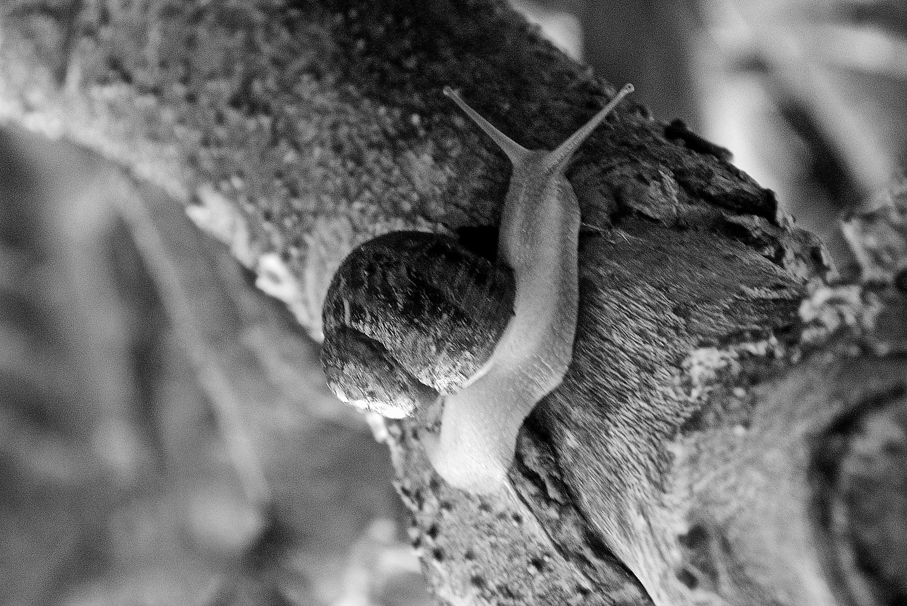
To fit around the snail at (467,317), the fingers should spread 3 cm.
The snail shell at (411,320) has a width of 3 cm.
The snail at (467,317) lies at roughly 13 cm from the camera.
